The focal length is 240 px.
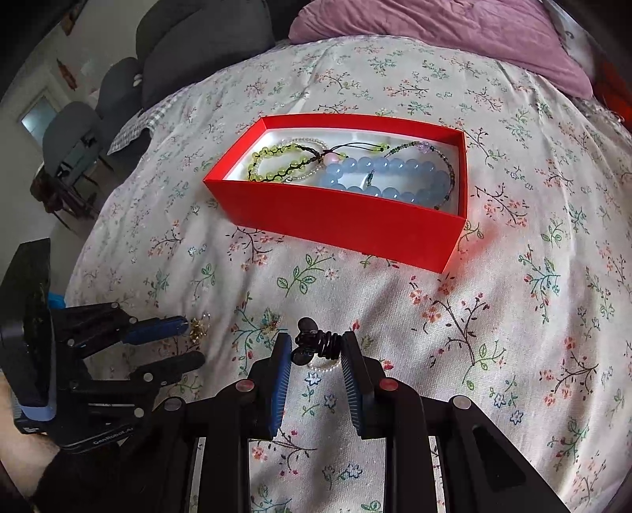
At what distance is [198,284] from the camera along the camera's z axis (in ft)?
0.619

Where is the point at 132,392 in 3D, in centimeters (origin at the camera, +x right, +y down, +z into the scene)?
(-11.3, 7.0, 10.4)

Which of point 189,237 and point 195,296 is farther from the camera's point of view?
point 189,237

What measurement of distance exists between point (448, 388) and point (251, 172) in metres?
0.200

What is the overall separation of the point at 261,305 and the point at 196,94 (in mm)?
624

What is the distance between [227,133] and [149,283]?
0.758 ft

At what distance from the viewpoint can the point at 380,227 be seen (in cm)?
13.3

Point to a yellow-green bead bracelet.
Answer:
[277,164]

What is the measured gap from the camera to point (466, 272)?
0.138 meters

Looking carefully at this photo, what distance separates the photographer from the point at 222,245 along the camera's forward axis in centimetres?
19.5

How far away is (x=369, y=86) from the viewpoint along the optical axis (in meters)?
0.251

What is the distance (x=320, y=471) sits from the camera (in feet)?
0.357

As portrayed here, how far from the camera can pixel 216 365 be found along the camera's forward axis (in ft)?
0.510

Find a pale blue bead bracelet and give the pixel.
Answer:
(391, 172)

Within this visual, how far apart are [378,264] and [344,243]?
2.7 cm

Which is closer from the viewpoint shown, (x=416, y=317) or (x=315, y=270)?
(x=416, y=317)

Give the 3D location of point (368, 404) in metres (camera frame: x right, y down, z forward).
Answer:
(0.017, 0.041, 0.071)

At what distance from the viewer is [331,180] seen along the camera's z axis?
14.8 cm

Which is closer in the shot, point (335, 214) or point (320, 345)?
point (320, 345)
